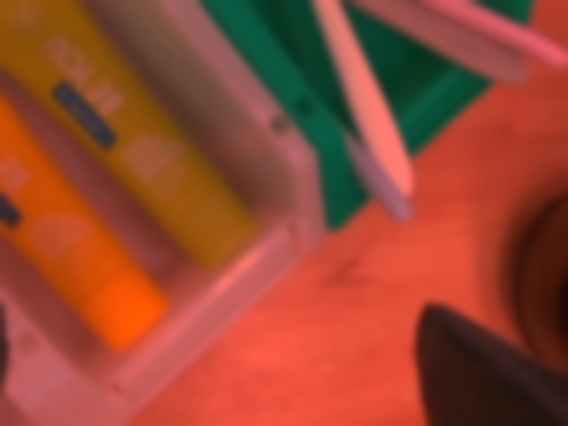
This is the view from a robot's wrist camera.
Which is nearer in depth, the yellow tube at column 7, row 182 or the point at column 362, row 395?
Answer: yellow tube at column 7, row 182
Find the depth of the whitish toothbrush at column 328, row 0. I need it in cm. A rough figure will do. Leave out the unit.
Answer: 30
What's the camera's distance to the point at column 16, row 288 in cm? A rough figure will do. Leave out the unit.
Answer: 28
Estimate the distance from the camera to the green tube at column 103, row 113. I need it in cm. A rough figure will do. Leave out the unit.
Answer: 28
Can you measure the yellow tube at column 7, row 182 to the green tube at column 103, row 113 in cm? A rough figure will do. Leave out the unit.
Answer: 4
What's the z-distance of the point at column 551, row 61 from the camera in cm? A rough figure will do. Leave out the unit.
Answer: 31
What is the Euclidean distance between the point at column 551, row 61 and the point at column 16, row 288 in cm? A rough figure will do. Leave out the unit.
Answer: 23
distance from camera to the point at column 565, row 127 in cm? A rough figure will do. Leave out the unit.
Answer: 40
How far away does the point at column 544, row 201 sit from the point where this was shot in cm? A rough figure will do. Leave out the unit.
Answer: 39
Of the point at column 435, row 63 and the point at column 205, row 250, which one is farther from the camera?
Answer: point at column 435, row 63
